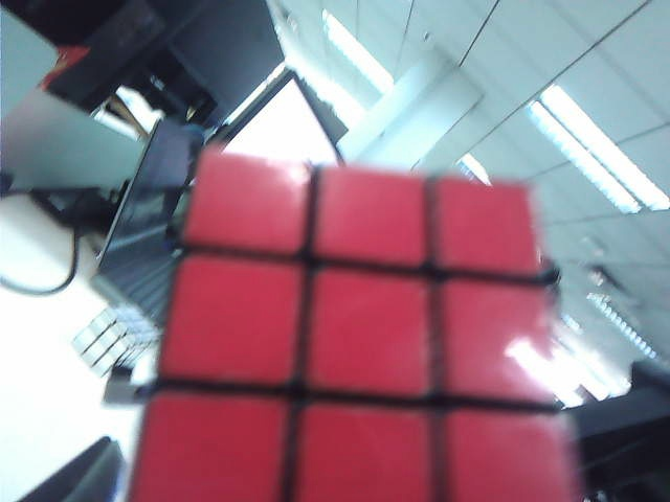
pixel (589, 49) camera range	273.6 centimeters
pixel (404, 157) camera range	387.2 centimeters
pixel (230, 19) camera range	105.2 centimeters
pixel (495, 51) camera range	339.8 centimeters
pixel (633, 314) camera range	480.2 centimeters
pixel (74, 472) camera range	8.0 centimeters
